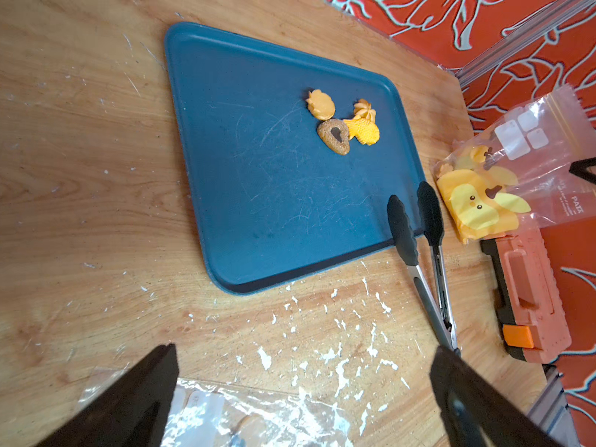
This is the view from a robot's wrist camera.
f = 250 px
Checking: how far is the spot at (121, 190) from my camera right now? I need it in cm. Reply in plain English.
The z-distance from the camera to the spot at (121, 190) is 20.9 centimeters.
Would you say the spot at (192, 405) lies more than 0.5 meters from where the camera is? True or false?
false
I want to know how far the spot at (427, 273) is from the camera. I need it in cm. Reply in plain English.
The estimated depth of the spot at (427, 273) from the camera is 39.9 centimeters.
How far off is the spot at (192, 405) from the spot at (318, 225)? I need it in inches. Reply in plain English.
From the spot at (318, 225) to the spot at (192, 405) it is 7.7 inches.
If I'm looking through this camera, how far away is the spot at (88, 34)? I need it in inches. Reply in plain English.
The spot at (88, 34) has a depth from the camera of 8.6 inches.
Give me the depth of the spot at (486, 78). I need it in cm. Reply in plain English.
The spot at (486, 78) is at a depth of 66.7 centimeters.
